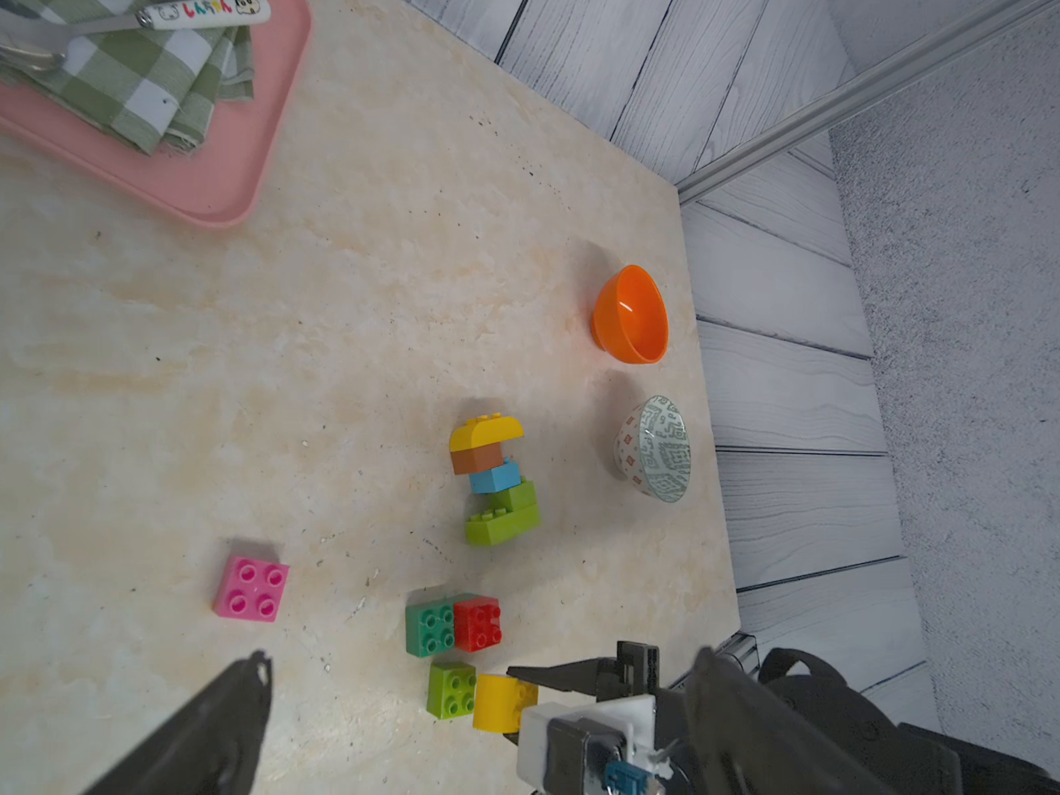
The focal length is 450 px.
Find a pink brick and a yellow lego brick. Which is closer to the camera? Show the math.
Pink brick: pixel (250, 590), depth: about 26.2 cm
Yellow lego brick: pixel (485, 429), depth: about 37.7 cm
Depths: 26.2 < 37.7
Closer: pink brick
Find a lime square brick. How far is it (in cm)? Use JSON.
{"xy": [450, 696], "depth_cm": 33.4}
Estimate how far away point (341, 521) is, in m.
0.320
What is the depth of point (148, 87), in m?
0.263
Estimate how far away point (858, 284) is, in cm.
65.2
